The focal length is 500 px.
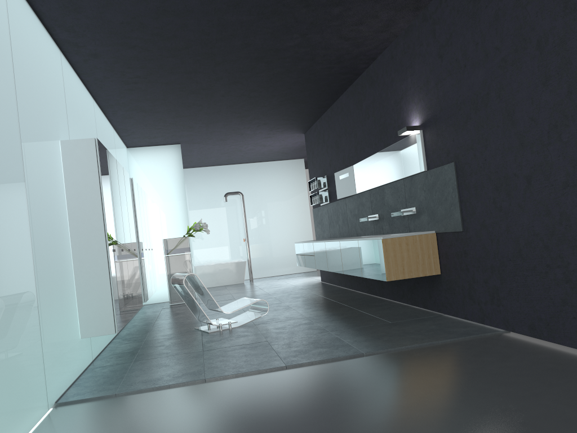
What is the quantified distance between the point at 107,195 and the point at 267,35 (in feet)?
9.24

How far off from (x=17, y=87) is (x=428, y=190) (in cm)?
471

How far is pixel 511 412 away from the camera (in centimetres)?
308

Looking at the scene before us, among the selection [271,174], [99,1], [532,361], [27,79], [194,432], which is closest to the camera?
[194,432]

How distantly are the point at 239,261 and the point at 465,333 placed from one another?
10281 millimetres

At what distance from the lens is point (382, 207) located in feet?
26.4

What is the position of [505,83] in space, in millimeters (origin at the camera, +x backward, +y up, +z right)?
(-4734, 1361, 2053)

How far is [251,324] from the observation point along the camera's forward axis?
24.2 feet

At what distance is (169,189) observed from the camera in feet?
39.7

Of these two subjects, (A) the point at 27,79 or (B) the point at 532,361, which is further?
(A) the point at 27,79

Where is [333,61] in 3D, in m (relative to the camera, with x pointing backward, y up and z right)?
(-7.59, 2.51, 0.68)

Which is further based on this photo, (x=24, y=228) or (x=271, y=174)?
(x=271, y=174)

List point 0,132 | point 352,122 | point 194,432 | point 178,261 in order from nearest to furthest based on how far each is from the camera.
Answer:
point 194,432, point 0,132, point 352,122, point 178,261

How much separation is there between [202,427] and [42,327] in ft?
5.91

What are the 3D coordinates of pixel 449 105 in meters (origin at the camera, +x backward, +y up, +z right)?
(-5.75, 1.41, 1.85)

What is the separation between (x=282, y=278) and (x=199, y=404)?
36.6ft

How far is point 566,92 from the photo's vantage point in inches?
157

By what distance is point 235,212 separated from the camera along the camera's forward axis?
53.1 feet

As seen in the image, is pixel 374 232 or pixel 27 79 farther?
pixel 374 232

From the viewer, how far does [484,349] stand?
15.1 ft

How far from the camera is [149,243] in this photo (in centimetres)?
1060

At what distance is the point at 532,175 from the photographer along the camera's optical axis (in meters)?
4.50

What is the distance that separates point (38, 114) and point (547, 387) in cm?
495
